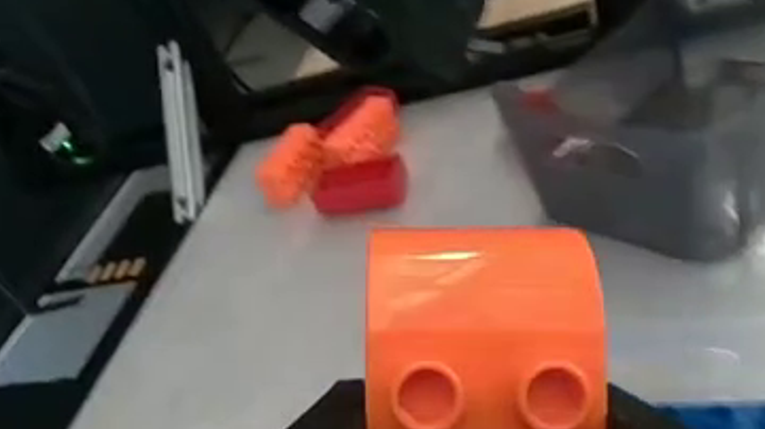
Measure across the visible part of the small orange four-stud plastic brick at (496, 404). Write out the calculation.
Physical span ≈ 3.2 cm
Endpoints: (366, 404), (606, 404)
Apparent span = 606 − 366 = 240 px
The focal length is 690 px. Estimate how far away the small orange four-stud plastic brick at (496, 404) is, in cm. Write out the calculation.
Depth = focal length × physical span / apparent span = 690 × 3.2 / 240 = 9.2 cm
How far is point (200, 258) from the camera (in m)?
0.530
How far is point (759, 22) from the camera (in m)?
0.443
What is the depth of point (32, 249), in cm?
219.2
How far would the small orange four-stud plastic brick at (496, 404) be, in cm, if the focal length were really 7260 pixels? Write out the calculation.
Depth = focal length × physical span / apparent span = 7260 × 3.2 / 240 = 96.8 cm
